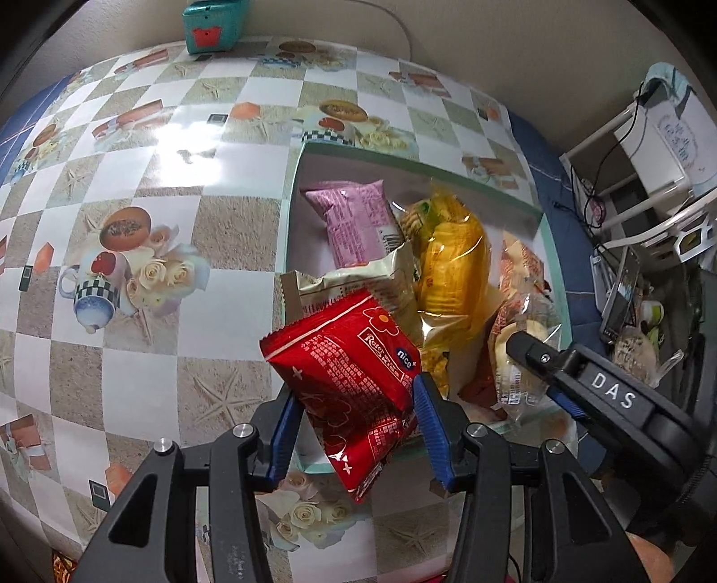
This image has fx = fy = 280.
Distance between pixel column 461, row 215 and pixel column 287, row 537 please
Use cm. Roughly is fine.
26 cm.
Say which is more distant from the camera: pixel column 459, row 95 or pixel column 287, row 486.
Pixel column 459, row 95.
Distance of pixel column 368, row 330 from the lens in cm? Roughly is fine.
12 cm.
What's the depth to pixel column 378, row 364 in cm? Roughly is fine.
11 cm.
